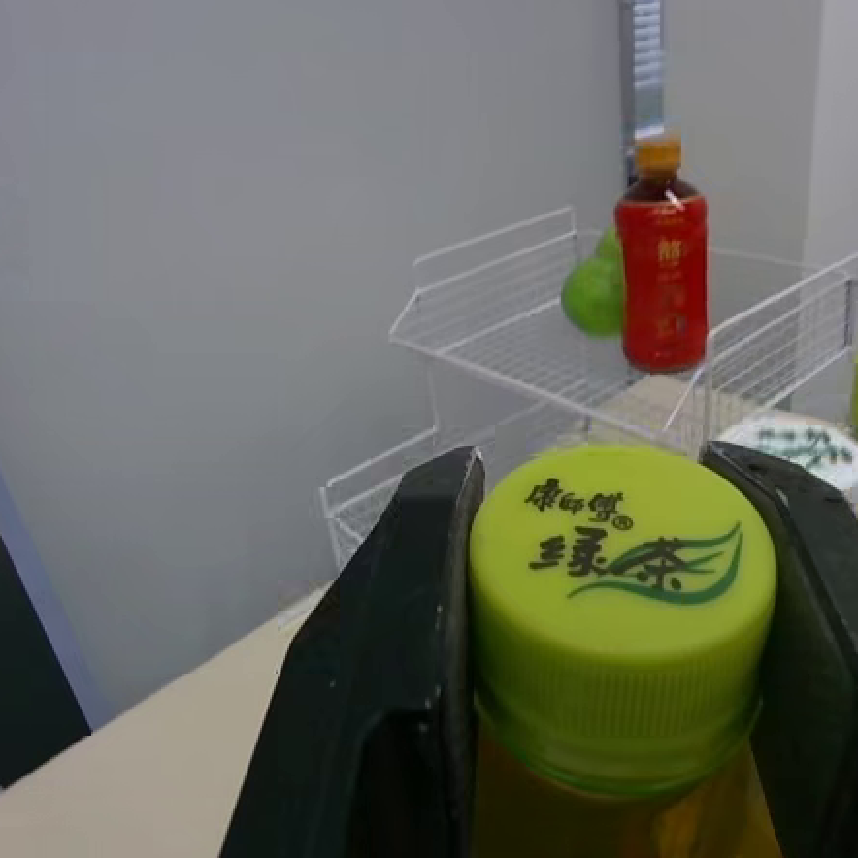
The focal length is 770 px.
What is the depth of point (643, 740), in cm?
6.8
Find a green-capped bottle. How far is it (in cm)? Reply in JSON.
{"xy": [624, 567], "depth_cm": 7.3}
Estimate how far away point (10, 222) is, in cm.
51.6
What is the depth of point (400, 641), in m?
0.06
